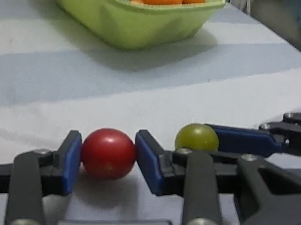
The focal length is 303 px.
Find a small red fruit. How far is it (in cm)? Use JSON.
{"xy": [108, 152], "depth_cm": 14.1}
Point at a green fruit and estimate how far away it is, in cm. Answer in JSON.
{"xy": [197, 136], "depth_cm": 17.6}
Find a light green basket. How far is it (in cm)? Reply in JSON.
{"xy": [138, 29], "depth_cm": 27.2}
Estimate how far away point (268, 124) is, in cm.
18.5
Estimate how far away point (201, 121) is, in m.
0.232
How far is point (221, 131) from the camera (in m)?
0.189
